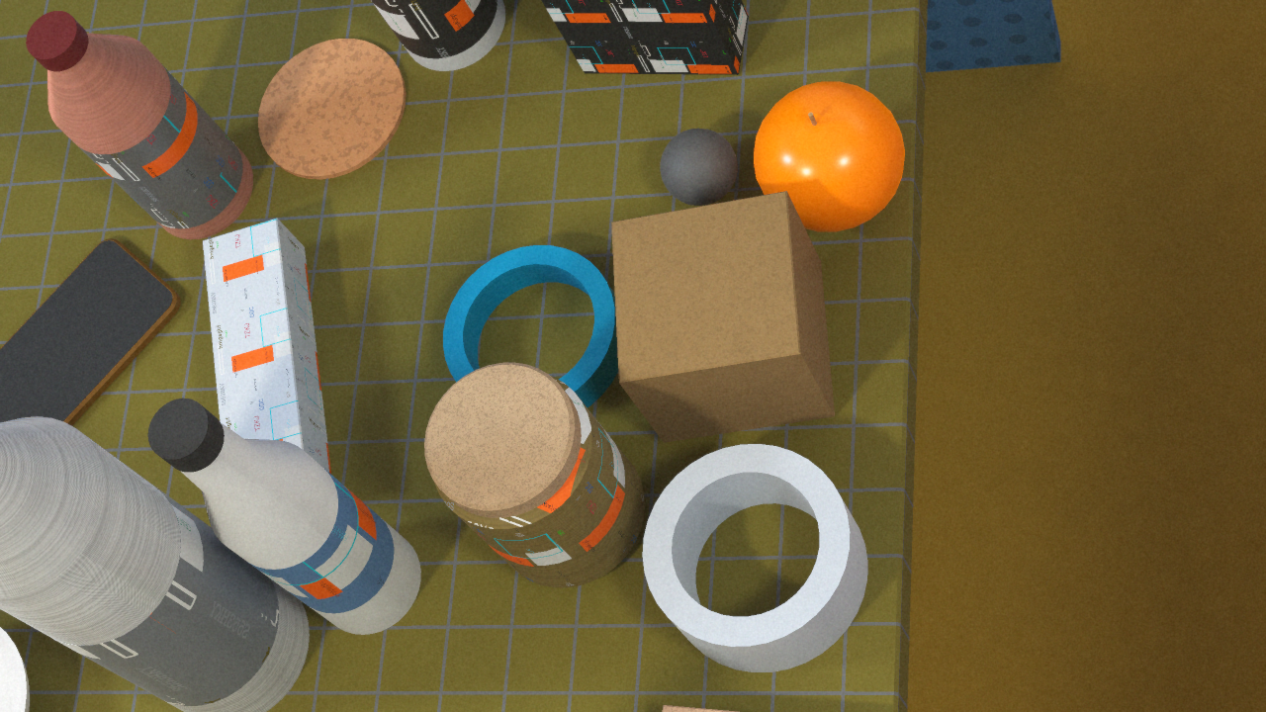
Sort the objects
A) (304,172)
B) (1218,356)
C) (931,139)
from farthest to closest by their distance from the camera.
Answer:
(931,139) > (1218,356) > (304,172)

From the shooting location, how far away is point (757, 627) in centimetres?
111.9

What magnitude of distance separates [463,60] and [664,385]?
29.8 centimetres

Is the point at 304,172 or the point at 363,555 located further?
the point at 304,172

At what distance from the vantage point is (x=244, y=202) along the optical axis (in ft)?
4.47

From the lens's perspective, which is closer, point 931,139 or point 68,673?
point 68,673

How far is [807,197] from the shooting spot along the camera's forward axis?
3.918 ft

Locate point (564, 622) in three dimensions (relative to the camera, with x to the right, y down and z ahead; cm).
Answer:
(-3.6, 14.0, 120.1)

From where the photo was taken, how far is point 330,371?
1302 millimetres

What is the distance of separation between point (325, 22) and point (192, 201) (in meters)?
0.15

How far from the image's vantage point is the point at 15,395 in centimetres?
134.7

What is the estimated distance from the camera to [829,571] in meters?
1.12

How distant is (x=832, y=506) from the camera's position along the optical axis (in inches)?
44.60

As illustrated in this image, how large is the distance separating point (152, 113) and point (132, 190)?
6.9 centimetres

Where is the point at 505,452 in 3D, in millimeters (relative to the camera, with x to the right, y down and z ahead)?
(-62, 47, 1112)

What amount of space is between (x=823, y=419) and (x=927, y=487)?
0.65 meters

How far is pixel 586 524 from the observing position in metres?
1.15
